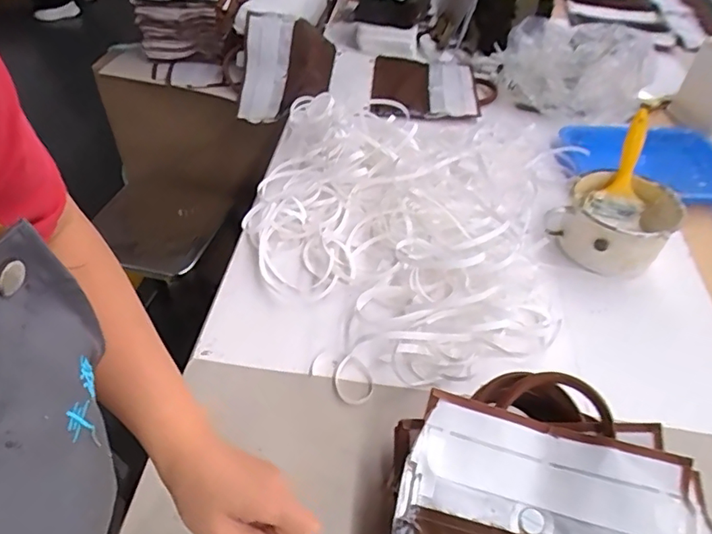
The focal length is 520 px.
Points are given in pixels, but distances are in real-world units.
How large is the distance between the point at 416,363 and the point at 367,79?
76.6cm

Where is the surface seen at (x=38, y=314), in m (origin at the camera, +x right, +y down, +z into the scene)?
(-0.135, 0.020, 0.220)

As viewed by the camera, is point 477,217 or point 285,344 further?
point 477,217

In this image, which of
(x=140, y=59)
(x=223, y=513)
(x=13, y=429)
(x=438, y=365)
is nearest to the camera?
(x=13, y=429)

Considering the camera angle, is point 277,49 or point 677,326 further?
point 277,49

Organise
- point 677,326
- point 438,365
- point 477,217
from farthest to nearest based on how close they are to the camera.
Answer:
point 477,217 → point 677,326 → point 438,365

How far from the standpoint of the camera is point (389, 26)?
47.59 inches

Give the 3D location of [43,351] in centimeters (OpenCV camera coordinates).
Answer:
(-13.0, 3.5, 21.4)

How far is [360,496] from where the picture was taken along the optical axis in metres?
0.50

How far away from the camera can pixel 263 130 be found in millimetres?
1111

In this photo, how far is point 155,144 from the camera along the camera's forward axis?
121.5 cm

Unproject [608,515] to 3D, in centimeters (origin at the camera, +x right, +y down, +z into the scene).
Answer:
(20.7, 20.4, 42.4)

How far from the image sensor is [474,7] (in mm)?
1262

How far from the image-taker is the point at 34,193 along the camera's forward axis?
0.864 feet

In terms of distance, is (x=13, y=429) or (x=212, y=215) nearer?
(x=13, y=429)

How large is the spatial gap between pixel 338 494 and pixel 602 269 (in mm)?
487

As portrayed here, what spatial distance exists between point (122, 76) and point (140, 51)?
7.6 centimetres

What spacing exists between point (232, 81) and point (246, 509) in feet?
3.34

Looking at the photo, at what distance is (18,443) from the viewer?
19.4 centimetres

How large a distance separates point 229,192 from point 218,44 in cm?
33.1

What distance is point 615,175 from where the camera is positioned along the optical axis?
72.7cm

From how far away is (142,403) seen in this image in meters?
0.37

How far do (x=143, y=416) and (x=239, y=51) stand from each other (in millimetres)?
990
